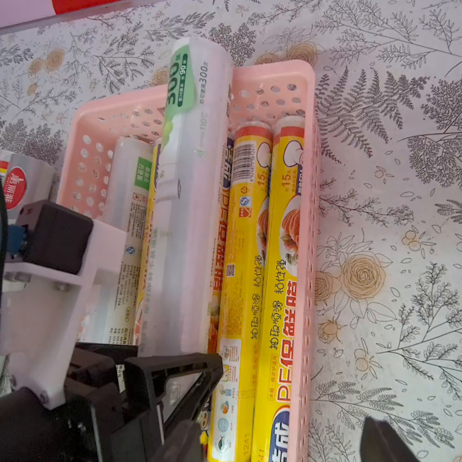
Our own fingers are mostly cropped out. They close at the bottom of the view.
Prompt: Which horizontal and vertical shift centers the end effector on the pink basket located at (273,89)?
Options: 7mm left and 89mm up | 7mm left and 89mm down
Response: 7mm left and 89mm up

